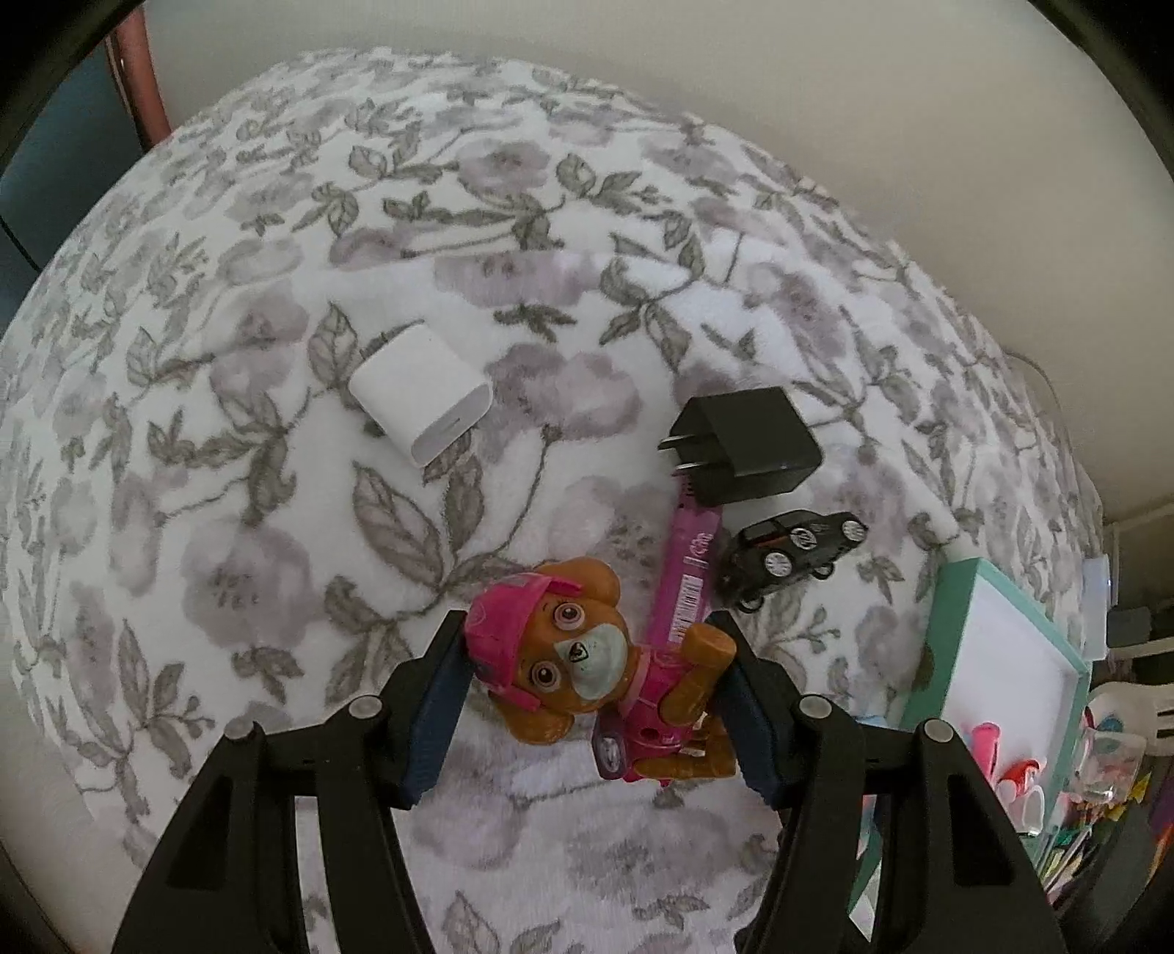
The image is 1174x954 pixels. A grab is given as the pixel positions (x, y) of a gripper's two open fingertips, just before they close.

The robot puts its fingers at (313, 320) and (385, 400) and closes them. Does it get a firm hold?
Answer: No

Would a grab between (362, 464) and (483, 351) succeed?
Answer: Yes

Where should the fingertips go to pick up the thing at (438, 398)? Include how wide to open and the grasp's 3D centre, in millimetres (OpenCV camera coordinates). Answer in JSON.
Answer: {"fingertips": [[385, 335], [471, 476]], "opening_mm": 79, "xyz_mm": [-65, -42, 170]}

